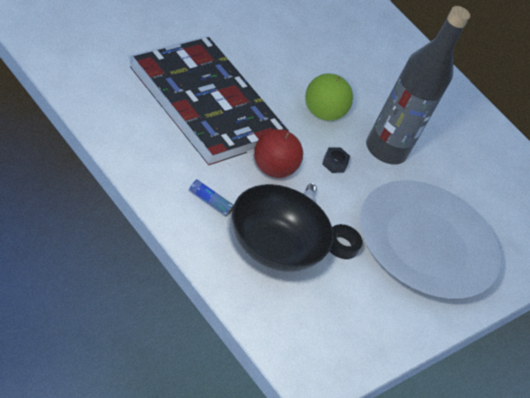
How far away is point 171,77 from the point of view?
80.64 inches

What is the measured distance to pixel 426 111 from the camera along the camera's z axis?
6.655ft

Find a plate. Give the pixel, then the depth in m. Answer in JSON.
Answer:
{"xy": [430, 239], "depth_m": 2.016}

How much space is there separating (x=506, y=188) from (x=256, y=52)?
487 mm

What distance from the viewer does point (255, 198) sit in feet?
6.30

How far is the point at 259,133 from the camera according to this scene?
6.647 ft

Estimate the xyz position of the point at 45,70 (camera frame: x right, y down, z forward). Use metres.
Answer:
(-0.345, -0.202, 2.004)

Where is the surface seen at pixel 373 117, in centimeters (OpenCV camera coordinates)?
(18.7, -14.0, 218.0)

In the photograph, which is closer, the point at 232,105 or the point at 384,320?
the point at 384,320

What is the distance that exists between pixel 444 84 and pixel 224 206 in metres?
0.40

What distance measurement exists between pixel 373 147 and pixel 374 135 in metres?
0.02

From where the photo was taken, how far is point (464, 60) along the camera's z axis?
13.076 feet

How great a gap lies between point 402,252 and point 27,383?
107.5 centimetres

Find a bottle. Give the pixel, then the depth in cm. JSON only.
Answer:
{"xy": [416, 94], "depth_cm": 200.2}

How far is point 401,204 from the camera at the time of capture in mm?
2043

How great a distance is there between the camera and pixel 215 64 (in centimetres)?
210.5

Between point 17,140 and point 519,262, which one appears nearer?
point 519,262

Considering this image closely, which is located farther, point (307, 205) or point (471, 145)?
point (471, 145)

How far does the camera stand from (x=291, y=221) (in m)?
1.94
